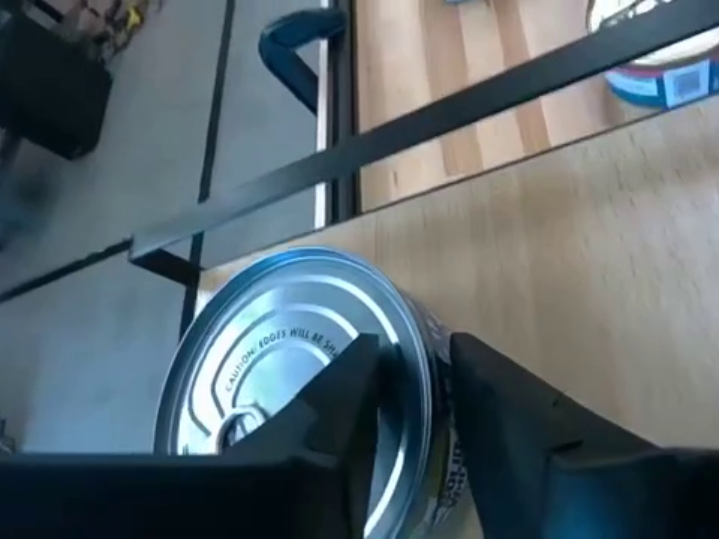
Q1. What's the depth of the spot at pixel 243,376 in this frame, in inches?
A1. roughly 4.6 in

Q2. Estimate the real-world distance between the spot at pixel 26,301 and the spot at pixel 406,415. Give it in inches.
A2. roughly 127.0 in

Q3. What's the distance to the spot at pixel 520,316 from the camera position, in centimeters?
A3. roughly 26.8 cm

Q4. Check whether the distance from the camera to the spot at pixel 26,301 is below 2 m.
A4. no

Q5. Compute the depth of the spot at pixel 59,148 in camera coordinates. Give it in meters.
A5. roughly 2.949 m

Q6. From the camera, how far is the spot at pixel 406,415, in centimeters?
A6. roughly 9.5 cm

